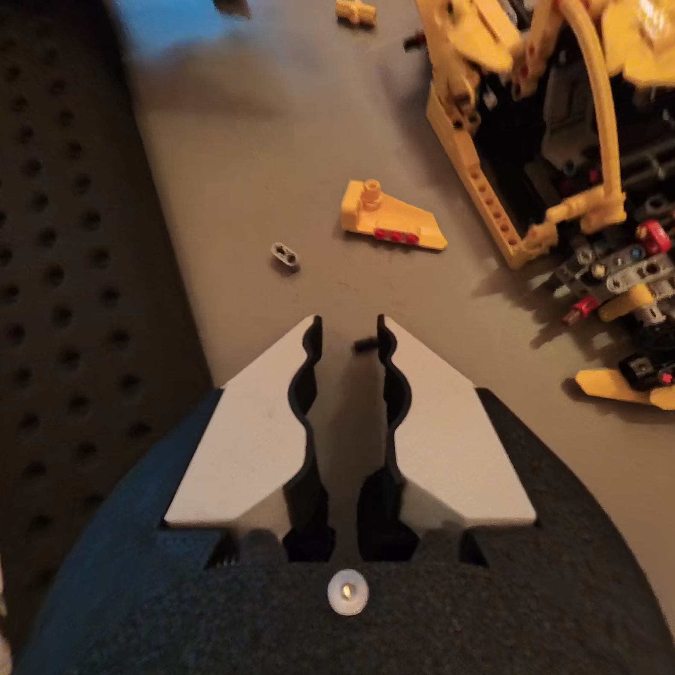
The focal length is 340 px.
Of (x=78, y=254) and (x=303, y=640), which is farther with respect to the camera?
(x=78, y=254)

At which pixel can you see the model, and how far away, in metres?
(609, 146), 0.116 metres

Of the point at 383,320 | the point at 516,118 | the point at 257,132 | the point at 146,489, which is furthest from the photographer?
the point at 257,132

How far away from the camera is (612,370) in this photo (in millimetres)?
144

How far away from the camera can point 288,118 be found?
20.5cm

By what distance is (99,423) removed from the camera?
0.494 ft

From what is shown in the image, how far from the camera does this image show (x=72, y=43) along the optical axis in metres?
0.21

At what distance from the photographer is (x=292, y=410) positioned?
0.286ft

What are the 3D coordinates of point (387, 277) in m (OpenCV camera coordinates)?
(0.026, -0.030, 0.175)

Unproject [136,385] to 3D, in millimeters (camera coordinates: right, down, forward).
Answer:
(-87, 21, 154)

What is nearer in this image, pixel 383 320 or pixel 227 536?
pixel 227 536

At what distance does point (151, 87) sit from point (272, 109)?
0.08 meters

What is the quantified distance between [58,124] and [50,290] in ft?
0.30

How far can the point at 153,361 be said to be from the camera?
0.16m

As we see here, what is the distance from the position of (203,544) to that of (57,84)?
0.841ft

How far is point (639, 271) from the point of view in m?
0.14

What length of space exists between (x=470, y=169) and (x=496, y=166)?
0.01 m

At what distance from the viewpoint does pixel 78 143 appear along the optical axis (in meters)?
0.19
